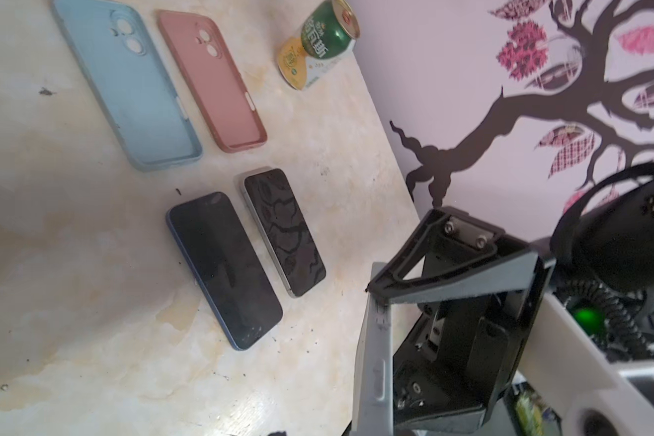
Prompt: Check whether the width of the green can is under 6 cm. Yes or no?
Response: no

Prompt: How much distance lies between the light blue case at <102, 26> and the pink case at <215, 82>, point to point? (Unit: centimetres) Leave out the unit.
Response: 11.2

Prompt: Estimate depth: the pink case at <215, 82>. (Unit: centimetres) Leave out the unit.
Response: 39.0

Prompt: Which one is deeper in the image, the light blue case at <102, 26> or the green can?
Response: green can

